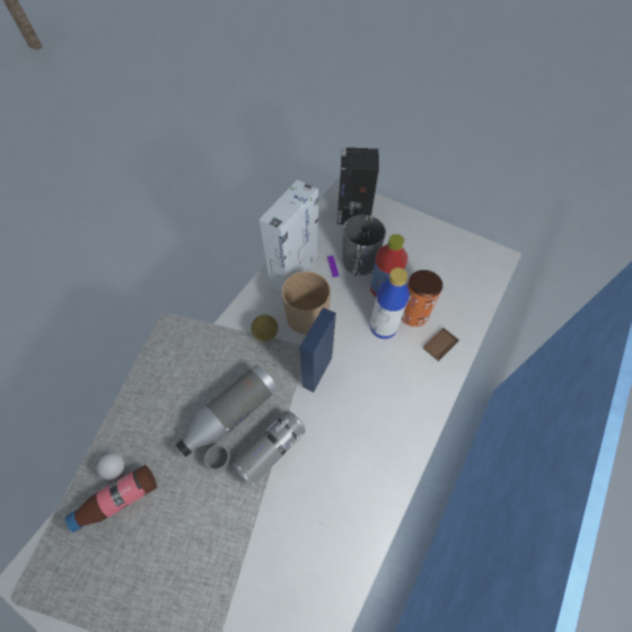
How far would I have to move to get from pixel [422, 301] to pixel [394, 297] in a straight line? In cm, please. 8.2
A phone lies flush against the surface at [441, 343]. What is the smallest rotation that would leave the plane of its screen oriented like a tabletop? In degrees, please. 0
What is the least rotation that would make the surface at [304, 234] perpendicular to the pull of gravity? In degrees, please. 90
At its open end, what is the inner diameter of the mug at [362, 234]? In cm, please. 8.7
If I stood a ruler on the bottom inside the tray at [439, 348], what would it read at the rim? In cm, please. 0.8
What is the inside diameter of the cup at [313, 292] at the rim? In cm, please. 9.1
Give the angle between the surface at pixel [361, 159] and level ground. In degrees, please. 0
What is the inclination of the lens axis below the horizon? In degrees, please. 59
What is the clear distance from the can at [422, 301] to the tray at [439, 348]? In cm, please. 3.3
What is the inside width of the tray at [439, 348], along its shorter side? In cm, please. 3.8
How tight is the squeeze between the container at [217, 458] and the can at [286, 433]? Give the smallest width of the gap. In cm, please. 0.8
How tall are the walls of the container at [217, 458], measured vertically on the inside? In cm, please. 2.9
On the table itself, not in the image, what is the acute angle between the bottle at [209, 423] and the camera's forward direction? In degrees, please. 45
